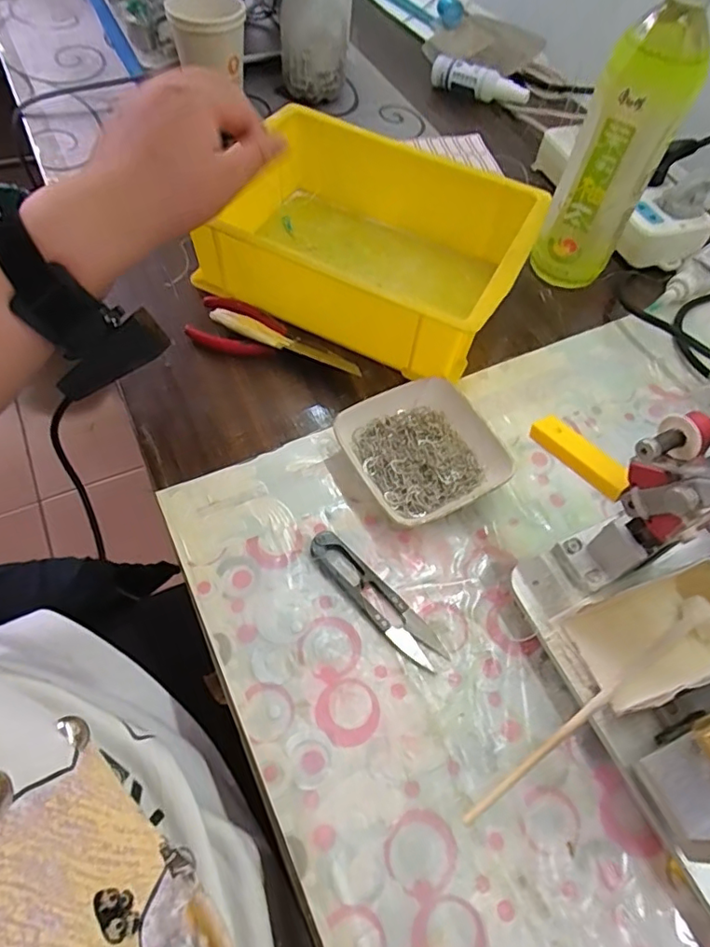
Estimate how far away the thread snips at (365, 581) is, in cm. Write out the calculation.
Edges: (311, 543), (435, 670)
True span ≈ 10.5 cm
Span in pixels = √((435 - 311)² + (670 - 543)²) = 177 px
Focal length ≈ 560 px
Depth = focal length · true span / span in pixels = 560 · 10.5 / 177 = 33.2 cm
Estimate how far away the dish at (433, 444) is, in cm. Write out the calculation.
Edges: (387, 391), (461, 509)
True span ≈ 9.4 cm
Span in pixels = √((461 - 387)² + (509 - 391)²) = 139 px
Depth = focal length · true span / span in pixels = 560 · 9.4 / 139 = 37.9 cm
